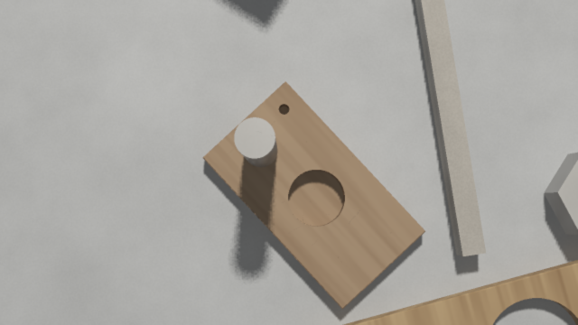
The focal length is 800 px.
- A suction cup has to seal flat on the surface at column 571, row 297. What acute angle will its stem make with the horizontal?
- roughly 90°
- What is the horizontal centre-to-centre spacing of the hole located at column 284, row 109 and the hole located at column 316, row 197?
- roughly 4.4 cm
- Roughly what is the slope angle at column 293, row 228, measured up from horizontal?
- roughly 0°
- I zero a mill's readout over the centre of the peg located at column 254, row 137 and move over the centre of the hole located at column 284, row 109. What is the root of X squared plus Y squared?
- roughly 2.2 cm
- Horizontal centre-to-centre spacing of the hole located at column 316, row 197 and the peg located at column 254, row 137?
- roughly 3.4 cm
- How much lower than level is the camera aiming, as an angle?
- roughly 87°
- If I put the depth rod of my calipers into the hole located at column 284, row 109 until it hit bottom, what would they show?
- roughly 0.8 cm
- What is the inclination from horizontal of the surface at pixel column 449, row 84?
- roughly 0°
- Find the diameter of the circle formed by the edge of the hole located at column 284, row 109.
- roughly 0.5 cm
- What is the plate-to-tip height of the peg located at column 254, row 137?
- roughly 6.9 cm
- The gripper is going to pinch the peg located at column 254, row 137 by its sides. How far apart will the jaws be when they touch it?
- roughly 1.6 cm
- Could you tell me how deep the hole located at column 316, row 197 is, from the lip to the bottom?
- roughly 1.0 cm
